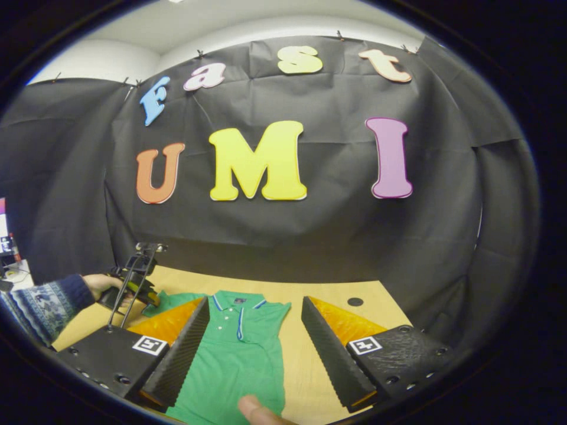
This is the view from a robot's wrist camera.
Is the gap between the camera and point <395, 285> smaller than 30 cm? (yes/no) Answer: No.
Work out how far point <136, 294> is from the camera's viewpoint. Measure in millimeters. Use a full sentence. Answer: The distance between the lens and point <136, 294> is 304 mm.
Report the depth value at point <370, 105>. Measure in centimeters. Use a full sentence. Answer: From the viewpoint of this photo, point <370, 105> is 53.9 cm away.
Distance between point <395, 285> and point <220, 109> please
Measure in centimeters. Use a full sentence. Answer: A straight line from point <395, 285> to point <220, 109> would be 106.1 cm long.
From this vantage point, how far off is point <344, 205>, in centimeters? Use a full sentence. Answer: From the lens, point <344, 205> is about 60.1 cm away.
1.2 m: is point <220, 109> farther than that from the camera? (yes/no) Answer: No.
